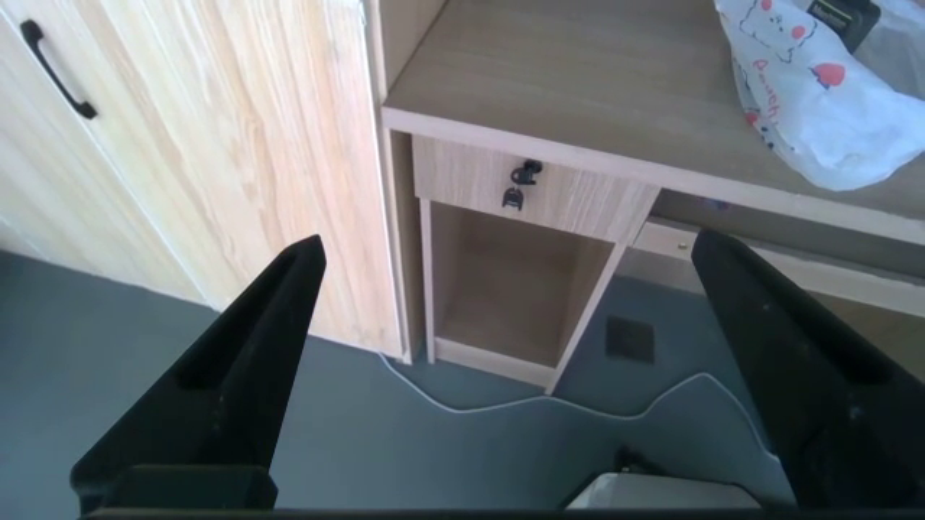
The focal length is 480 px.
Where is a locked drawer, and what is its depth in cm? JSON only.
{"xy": [583, 202], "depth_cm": 55.2}
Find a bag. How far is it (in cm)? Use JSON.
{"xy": [840, 122], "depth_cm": 43.1}
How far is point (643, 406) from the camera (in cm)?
101.5
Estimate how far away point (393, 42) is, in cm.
48.9
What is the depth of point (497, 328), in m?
0.97
